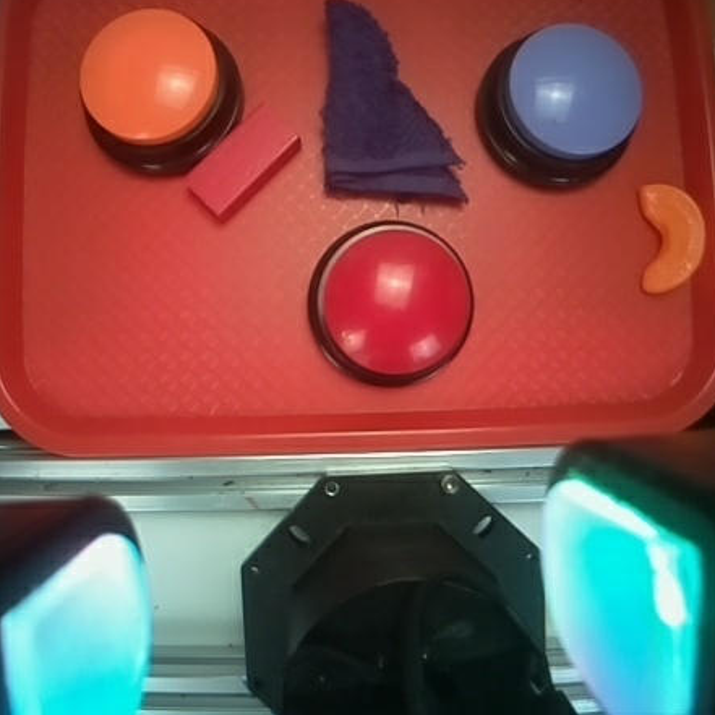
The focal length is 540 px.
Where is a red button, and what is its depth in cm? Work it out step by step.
Position in the image: (391, 300)
Endpoints: (320, 339), (464, 268)
Size in the image = √((464 - 320)² + (339 - 268)²) = 161 px
Actual size ≈ 7.7 cm
Depth = focal length · actual size / size in the image = 540 · 7.7 / 161 = 25.8 cm
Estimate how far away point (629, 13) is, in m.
0.291
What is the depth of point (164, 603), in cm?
27.4
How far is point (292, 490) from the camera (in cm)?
27.4
